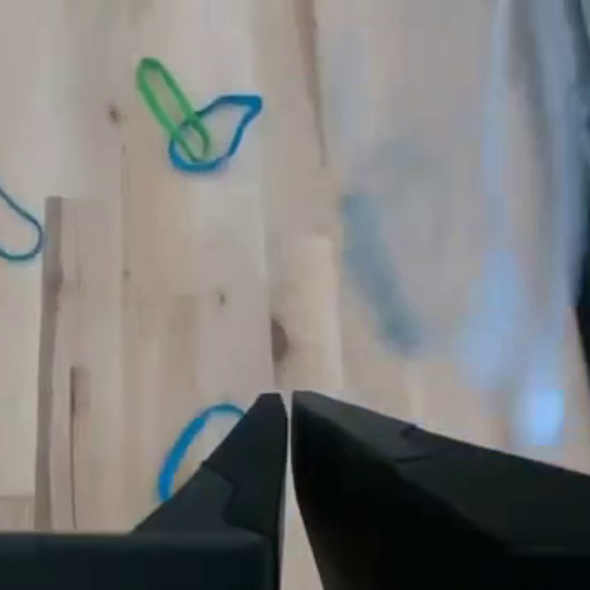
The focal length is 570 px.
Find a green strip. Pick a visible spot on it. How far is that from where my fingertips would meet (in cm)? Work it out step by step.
Where the fingertips would meet: pixel (288, 412), depth: about 10.9 cm
Green strip: pixel (150, 67), depth: about 36.3 cm
Ahead = object depth - fingertip depth = 36.3 - 10.9 = 25.4 cm
Right of the fingertips: about -6.4 cm
Down from the fingertips: about -18.0 cm
Distance = sqrt(ahead^2 + right^2 + down^2) = sqrt(25.4^2 + (-6.4)^2 + (-18.0)^2) = 31.8 cm
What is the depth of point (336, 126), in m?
0.39
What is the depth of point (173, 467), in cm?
30.4
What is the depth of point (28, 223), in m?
0.32
